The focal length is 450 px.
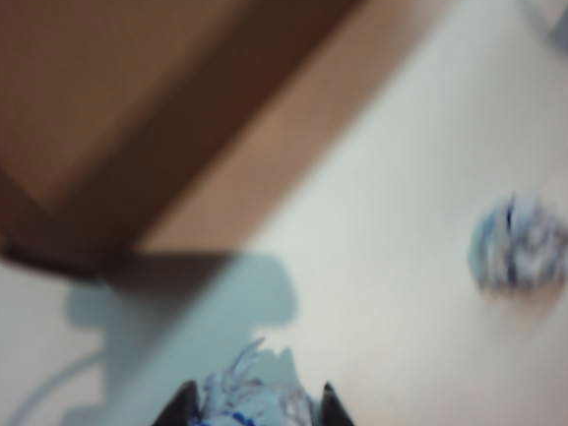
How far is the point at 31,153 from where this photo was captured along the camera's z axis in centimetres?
18.9

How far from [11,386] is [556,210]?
0.731ft

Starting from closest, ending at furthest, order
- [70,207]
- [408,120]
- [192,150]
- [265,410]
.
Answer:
[265,410] < [70,207] < [192,150] < [408,120]

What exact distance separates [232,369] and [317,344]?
0.109 ft

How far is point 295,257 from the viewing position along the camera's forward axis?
177 millimetres

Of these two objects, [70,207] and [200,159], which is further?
[200,159]

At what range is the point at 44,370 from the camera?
170mm

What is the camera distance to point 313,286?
0.174 meters

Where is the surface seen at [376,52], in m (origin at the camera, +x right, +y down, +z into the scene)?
(0.040, -0.070, 0.195)

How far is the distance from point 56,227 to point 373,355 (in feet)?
0.383

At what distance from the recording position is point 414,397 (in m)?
0.165

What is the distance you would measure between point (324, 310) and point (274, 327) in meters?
0.020

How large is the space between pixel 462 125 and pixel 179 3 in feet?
0.438

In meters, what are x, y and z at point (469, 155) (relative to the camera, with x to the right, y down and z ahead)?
(0.077, -0.024, 0.185)

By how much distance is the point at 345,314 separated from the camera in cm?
17.2

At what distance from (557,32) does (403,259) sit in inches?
4.93

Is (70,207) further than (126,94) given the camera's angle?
No

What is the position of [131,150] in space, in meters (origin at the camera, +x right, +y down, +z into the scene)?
(-0.043, -0.018, 0.129)

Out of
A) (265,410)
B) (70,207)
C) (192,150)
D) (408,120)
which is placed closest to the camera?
(265,410)

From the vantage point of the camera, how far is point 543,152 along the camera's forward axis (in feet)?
0.605

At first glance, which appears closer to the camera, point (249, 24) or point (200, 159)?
point (249, 24)

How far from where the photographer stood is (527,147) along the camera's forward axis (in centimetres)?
18.5

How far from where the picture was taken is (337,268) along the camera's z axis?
6.92 inches
